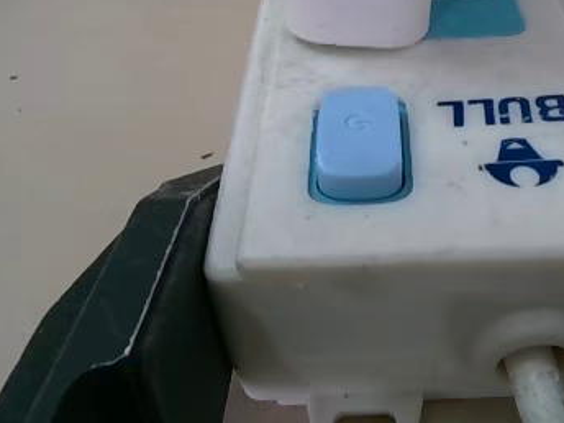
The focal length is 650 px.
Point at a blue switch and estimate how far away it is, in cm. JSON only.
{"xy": [354, 143], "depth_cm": 7.8}
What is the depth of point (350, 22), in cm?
9.4
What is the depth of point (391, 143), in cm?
7.8
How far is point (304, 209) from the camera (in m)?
0.075
